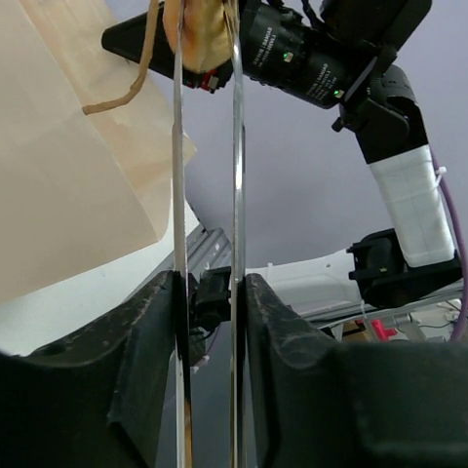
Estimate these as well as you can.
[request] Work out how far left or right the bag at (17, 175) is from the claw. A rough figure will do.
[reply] Left by 14 cm.
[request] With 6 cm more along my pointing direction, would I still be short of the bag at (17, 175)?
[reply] Yes.
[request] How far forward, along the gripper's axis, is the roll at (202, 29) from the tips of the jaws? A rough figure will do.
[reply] 21 cm.
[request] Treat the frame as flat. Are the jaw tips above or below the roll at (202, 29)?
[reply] Below.
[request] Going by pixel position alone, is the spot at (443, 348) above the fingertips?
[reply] No.
